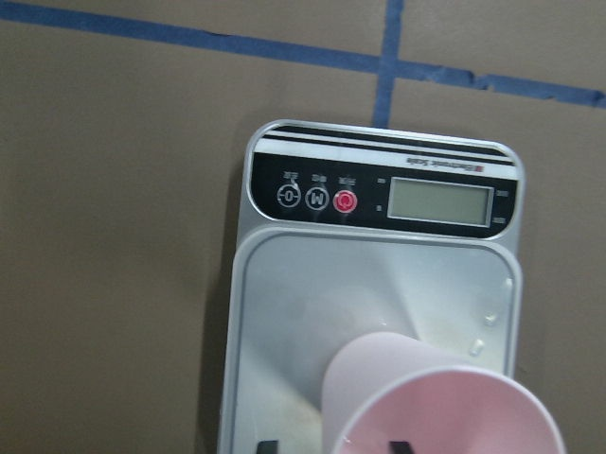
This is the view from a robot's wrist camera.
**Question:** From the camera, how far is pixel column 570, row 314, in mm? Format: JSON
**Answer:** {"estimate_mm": 262}

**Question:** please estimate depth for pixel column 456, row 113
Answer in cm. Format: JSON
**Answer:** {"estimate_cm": 25.1}

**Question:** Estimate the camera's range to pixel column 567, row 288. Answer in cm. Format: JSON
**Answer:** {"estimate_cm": 26.1}

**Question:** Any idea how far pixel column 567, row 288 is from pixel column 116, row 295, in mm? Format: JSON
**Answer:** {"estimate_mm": 258}

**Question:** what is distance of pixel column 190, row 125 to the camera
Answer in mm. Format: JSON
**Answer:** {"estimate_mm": 238}

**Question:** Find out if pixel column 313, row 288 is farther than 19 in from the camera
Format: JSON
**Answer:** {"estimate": false}

